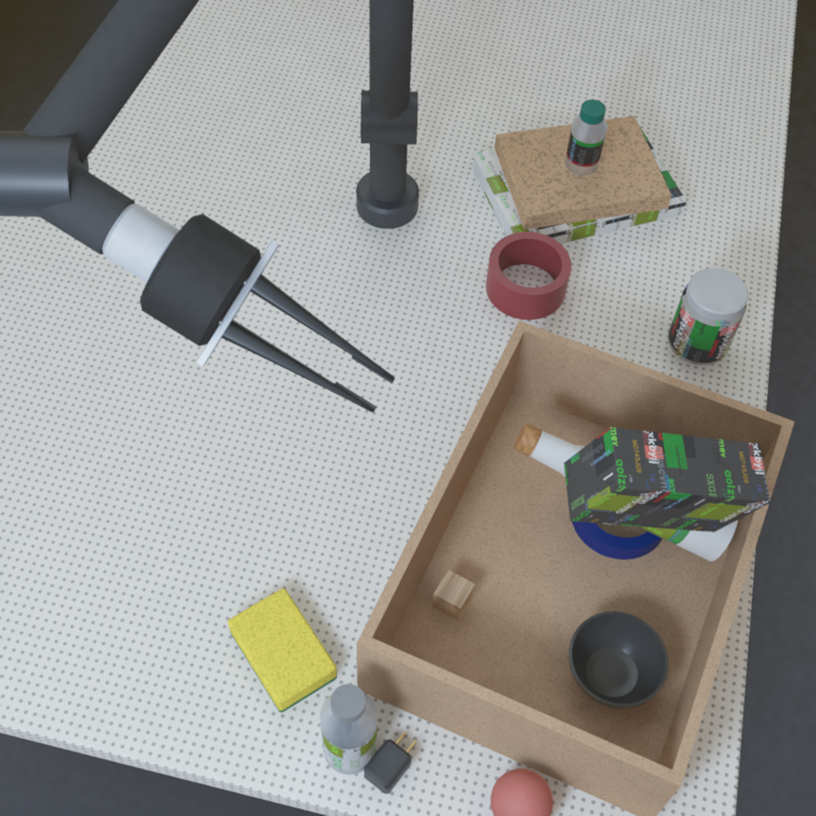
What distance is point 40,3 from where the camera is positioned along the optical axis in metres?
2.61

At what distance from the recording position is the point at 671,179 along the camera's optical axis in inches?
58.06

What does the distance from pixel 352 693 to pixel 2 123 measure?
6.000 ft

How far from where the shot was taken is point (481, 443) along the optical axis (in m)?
1.22

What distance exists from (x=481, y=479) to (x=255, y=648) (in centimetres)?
30.9

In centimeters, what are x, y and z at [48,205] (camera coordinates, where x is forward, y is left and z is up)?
(80.8, 25.3, 14.3)

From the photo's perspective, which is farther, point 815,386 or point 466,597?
point 815,386

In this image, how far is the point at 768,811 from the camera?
1.67m

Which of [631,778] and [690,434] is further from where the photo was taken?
[690,434]

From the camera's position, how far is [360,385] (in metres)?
1.32

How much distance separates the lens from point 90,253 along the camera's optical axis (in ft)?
4.63

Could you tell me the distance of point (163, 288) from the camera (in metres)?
0.80

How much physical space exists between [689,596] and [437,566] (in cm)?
26.0

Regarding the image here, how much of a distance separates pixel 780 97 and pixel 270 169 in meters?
0.72

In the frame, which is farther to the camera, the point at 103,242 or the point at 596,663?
the point at 596,663

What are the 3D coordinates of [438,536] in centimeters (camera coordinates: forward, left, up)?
(118.0, -3.1, -13.2)

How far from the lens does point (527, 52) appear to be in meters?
1.64
